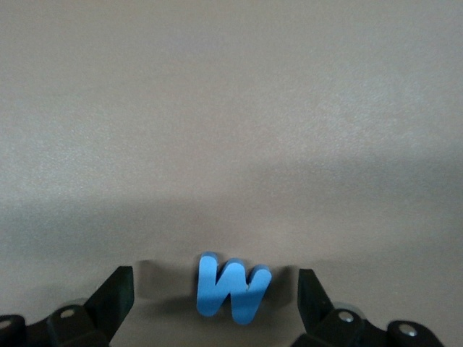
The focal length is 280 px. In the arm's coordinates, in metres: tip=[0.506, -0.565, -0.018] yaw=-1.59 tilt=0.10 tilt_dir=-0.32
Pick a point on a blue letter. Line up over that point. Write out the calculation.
Blue letter: pixel (247, 296)
Spot straight below the gripper: (216, 282)
Error right in the picture ≈ 0.017 m
Error up in the picture ≈ -0.002 m
Picture right, in the arm's axes = (cos(yaw), sin(yaw)) = (cos(-1.59), sin(-1.59)) = (-0.019, -1.000)
Picture up, in the arm's axes = (-sin(yaw), cos(yaw)) = (1.000, -0.019)
Move = error right × picture right + error up × picture up = 0.017 × (-0.019, -1.000) + (-0.002) × (1.000, -0.019) = (-0.002, -0.017) m
New position = tip + move = (0.506, -0.565) + (-0.002, -0.017) = (0.504, -0.582) m
Distance to move = √((-0.002)² + (-0.017)²) = 0.017 m
Already lined up (within 0.02 m)? 0.017 < 0.02, so yes
